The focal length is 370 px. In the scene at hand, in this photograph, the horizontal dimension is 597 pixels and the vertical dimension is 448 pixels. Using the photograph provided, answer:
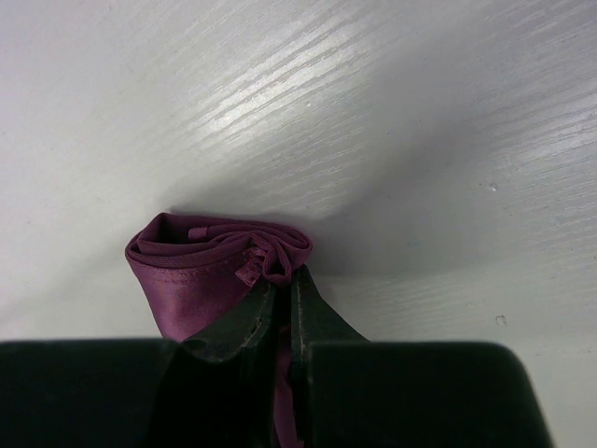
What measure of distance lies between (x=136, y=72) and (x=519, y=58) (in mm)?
119

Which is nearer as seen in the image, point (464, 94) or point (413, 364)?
point (413, 364)

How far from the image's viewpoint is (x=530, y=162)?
10.5 centimetres

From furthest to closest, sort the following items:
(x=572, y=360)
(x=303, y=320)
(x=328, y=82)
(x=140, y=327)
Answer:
1. (x=140, y=327)
2. (x=572, y=360)
3. (x=328, y=82)
4. (x=303, y=320)

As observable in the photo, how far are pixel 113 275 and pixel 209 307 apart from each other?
0.271 ft

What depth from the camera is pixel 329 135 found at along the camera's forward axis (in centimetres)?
11.9

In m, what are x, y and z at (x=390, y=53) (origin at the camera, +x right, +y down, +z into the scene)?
(0.025, -0.048, 0.101)

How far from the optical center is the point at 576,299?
4.83 inches

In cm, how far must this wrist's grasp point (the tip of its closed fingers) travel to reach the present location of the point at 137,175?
7.5

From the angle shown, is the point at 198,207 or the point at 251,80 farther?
the point at 198,207

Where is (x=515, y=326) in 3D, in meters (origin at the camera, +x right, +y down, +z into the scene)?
(0.080, 0.037, 0.136)

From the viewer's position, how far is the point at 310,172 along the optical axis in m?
0.128

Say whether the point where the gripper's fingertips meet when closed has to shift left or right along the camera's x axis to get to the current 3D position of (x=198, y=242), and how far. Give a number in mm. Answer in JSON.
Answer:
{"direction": "left", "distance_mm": 36}

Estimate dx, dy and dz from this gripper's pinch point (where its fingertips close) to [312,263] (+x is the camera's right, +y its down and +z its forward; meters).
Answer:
(0.010, -0.004, 0.000)

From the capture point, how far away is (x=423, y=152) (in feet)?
0.370

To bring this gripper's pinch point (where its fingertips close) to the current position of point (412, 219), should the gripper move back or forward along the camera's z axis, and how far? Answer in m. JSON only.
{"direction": "back", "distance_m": 0.023}

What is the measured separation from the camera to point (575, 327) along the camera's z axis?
5.06 inches

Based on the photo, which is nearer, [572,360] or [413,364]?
[413,364]

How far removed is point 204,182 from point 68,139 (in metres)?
0.065

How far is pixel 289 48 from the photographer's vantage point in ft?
0.356

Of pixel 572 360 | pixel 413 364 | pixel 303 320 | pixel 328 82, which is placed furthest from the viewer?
pixel 572 360

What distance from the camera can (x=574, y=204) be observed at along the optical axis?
0.352ft

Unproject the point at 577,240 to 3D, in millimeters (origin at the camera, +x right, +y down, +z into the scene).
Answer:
(86, 4, 112)

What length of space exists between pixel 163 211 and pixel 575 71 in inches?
5.85

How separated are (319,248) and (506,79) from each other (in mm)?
82

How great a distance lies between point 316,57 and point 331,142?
0.026 m

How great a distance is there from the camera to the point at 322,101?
11.4 cm
